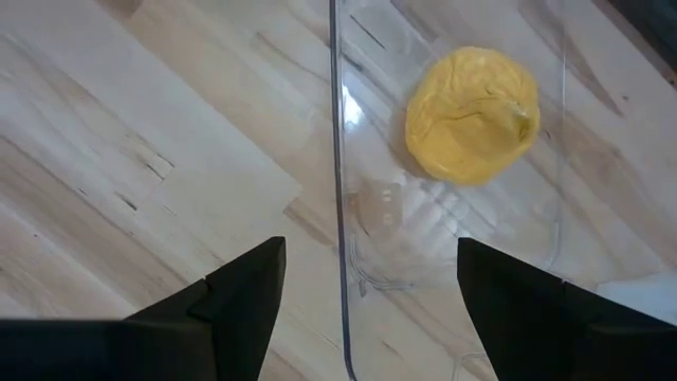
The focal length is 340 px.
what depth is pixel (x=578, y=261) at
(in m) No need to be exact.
The depth is 0.24 metres.
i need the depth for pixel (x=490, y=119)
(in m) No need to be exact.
The camera is 0.16 metres from pixel (x=490, y=119).
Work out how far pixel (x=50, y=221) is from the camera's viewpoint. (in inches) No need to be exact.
That's 8 inches.
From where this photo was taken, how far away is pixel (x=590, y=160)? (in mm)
Maybe 233 millimetres.
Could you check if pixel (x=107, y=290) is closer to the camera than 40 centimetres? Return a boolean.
true
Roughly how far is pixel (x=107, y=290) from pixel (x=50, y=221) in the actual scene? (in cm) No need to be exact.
It's about 6 centimetres.
